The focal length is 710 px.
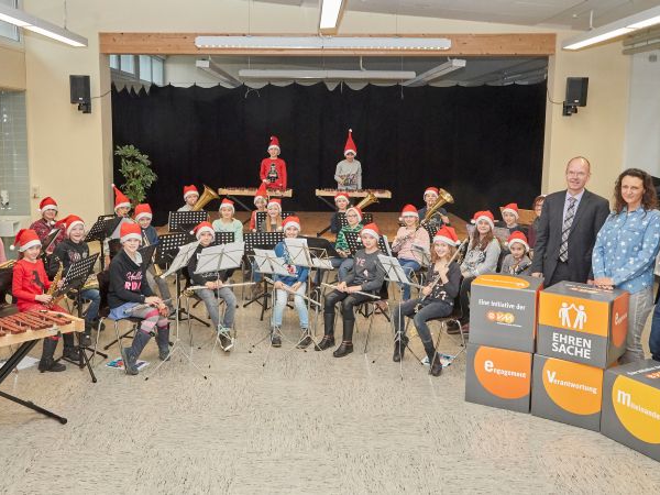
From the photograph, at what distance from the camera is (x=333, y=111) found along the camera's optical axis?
51.4 ft

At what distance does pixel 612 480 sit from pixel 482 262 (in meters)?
3.13

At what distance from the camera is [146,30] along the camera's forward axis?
11166mm

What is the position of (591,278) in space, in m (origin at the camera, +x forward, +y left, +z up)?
(5.84, -2.10, -0.25)

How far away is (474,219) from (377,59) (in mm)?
10459

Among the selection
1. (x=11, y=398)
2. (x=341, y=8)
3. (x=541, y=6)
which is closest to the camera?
(x=11, y=398)

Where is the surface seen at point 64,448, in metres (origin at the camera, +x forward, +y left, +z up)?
(4.83, 1.83, -1.38)

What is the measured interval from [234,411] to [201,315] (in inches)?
114

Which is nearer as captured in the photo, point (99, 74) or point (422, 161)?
point (99, 74)

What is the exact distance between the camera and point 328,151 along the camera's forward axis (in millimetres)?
15857

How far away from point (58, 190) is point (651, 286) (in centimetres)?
918

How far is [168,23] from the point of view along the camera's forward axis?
11.2m

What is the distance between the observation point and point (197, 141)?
1547 cm

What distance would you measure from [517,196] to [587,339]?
996 cm

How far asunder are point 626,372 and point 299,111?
457 inches

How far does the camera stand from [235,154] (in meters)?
15.7

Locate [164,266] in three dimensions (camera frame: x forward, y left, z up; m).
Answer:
(7.93, 1.86, -0.22)

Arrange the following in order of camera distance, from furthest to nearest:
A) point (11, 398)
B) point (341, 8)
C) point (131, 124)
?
point (131, 124) → point (341, 8) → point (11, 398)

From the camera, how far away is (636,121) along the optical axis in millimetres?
11383

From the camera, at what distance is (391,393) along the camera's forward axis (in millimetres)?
6000

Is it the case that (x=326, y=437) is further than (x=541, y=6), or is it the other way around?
(x=541, y=6)

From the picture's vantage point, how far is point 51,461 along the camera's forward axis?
15.2ft

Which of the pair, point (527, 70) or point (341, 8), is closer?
point (341, 8)
